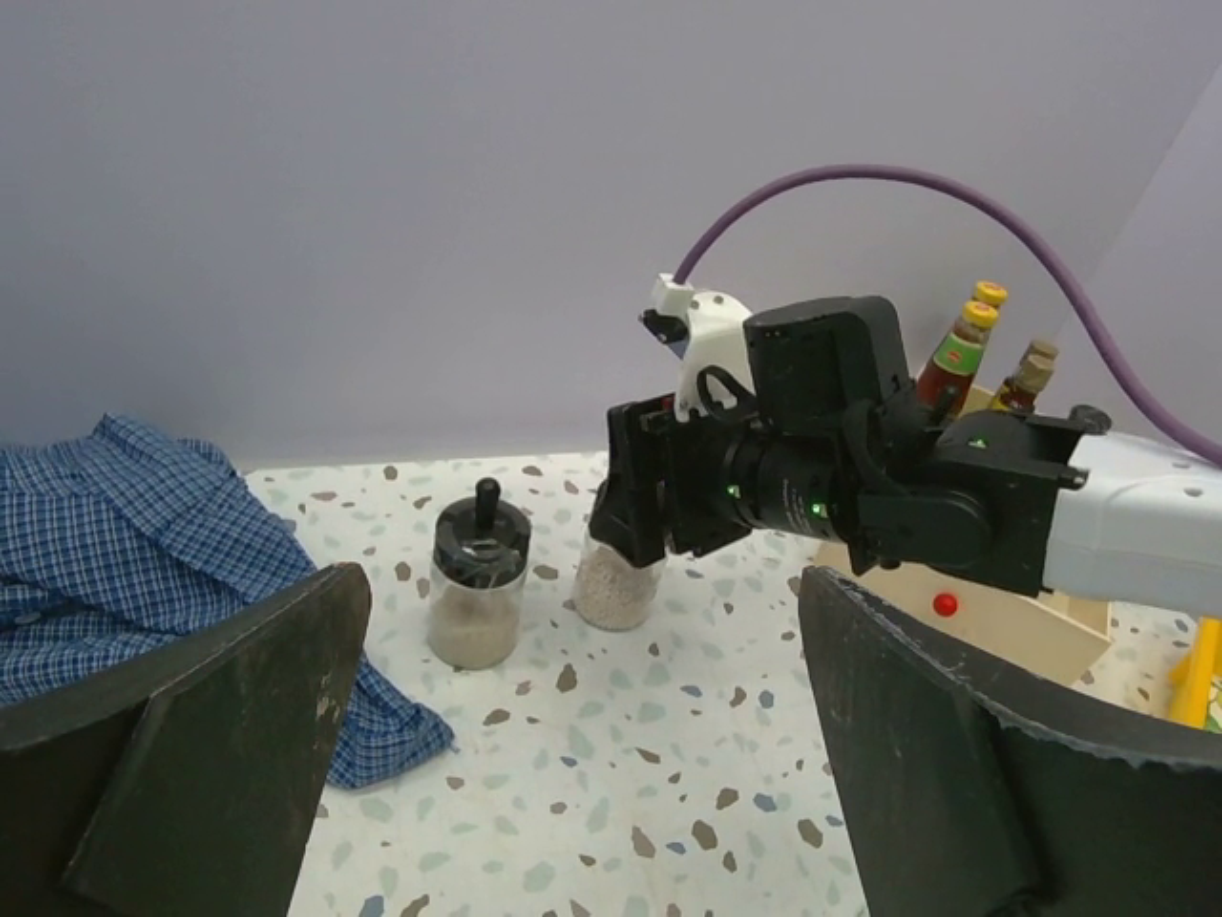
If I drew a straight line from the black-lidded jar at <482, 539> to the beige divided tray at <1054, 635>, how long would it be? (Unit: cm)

45.0 cm.

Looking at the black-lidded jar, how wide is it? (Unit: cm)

6.1 cm.

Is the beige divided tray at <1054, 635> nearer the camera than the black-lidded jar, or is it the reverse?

The black-lidded jar.

